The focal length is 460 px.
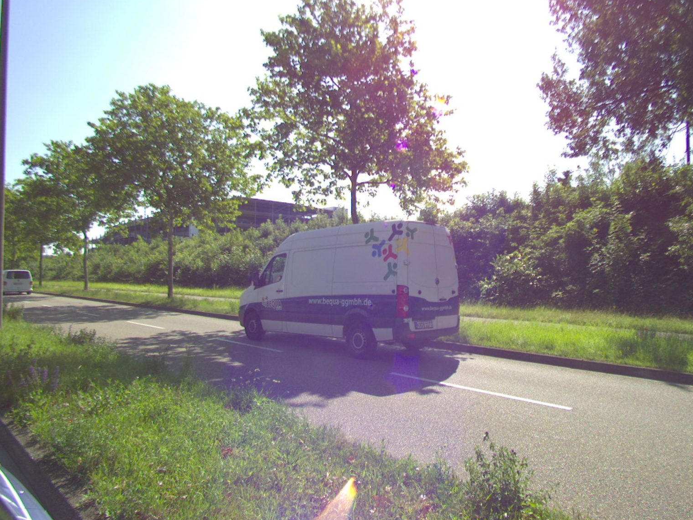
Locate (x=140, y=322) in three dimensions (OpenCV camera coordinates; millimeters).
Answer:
(-7183, 2125, 16378)

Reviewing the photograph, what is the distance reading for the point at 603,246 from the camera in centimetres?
2219

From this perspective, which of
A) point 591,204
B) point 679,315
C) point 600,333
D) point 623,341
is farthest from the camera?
point 591,204

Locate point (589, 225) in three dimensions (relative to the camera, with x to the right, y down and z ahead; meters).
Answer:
(12.27, -1.69, 22.29)

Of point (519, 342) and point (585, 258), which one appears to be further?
point (585, 258)

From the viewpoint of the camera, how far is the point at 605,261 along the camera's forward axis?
1982 centimetres

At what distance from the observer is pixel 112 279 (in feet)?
203

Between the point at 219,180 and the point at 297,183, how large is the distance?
427 inches

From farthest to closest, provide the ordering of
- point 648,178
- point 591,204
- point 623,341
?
point 591,204 → point 648,178 → point 623,341

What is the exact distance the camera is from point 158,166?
26.9 metres

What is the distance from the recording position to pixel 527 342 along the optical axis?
9.49 meters

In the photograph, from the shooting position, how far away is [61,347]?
26.6ft

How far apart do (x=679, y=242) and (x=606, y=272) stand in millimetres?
4289

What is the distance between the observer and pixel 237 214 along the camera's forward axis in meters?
27.5

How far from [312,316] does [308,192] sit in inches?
324

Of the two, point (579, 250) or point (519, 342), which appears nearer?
point (519, 342)

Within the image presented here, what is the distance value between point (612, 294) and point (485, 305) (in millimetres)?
13827

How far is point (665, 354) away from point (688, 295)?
480 inches

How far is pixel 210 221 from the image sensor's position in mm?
27668

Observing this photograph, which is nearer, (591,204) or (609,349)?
(609,349)

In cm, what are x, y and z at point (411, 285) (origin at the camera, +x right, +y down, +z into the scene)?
(114, 44, 792)

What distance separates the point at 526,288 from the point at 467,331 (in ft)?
49.9

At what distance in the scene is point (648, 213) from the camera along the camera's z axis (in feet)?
69.7
